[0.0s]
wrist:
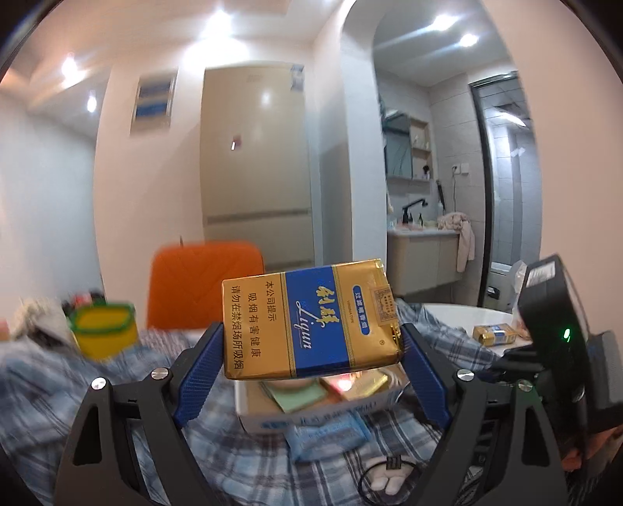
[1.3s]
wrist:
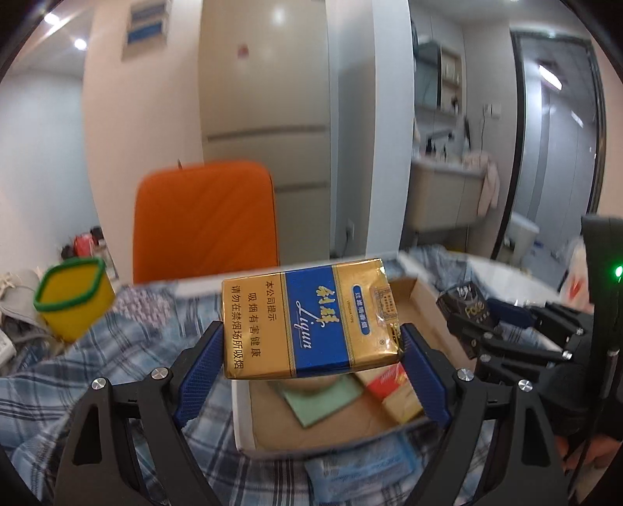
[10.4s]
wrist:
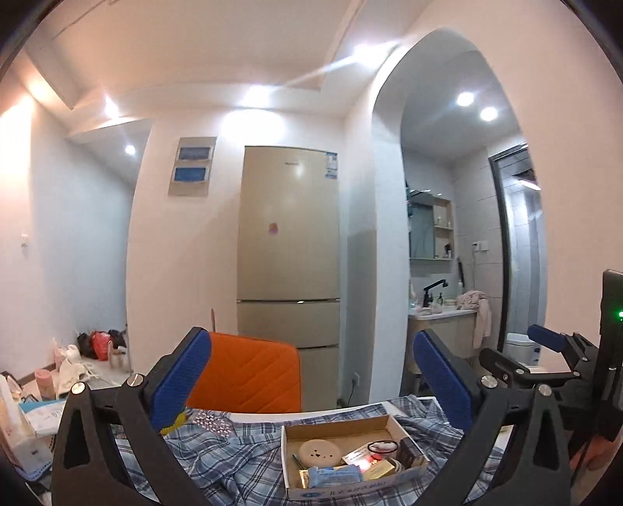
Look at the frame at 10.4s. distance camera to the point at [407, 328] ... 150.2 cm
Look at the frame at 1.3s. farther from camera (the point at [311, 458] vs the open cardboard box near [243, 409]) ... the open cardboard box near [243, 409]
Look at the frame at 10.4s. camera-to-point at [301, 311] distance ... 116.7 cm
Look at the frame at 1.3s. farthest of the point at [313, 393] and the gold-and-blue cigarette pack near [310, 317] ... the point at [313, 393]
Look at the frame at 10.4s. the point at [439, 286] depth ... 191.5 cm
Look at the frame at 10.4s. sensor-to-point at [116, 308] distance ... 248.5 cm
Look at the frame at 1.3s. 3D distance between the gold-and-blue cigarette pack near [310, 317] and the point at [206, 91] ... 94.2 cm
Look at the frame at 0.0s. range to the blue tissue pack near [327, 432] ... 19.5 cm
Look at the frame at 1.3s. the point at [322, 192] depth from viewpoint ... 100.7 cm
